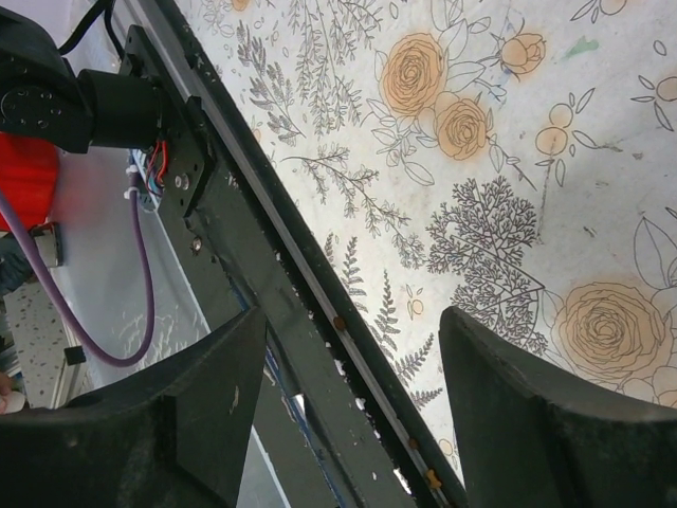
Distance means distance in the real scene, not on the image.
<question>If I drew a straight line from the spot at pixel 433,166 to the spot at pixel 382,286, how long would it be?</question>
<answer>around 7.1 centimeters</answer>
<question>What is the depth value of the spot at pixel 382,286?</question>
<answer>around 25.3 centimeters</answer>
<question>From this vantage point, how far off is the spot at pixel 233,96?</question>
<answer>around 34.5 centimeters</answer>
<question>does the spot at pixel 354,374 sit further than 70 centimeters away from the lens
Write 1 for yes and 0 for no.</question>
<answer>0</answer>
